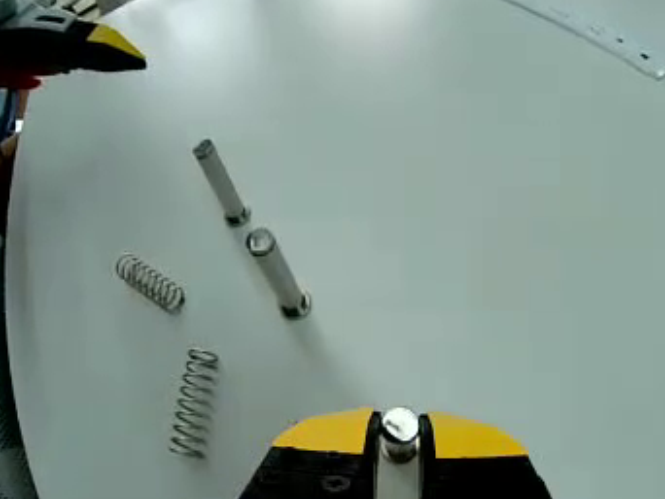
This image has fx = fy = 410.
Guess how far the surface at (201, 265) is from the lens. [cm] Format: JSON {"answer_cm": 23.1}
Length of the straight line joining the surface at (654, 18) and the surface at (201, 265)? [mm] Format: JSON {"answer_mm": 578}
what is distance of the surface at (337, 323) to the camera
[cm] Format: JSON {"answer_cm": 19.9}
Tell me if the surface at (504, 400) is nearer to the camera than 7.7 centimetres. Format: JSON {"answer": false}
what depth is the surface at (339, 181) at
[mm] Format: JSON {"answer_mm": 250}
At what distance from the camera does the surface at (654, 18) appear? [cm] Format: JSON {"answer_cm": 34.5}
